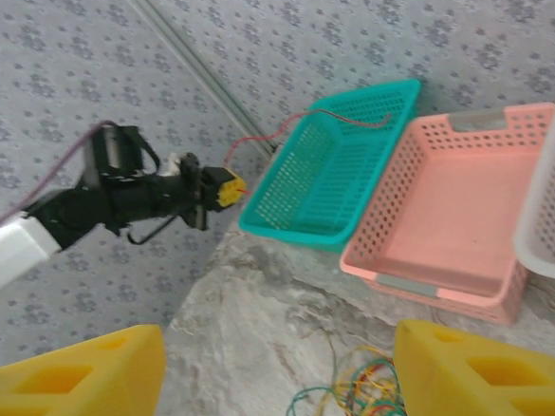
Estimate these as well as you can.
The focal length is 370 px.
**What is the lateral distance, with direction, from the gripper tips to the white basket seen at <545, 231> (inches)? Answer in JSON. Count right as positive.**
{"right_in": 11.3}

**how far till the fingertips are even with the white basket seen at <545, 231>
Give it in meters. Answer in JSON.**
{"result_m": 0.266}

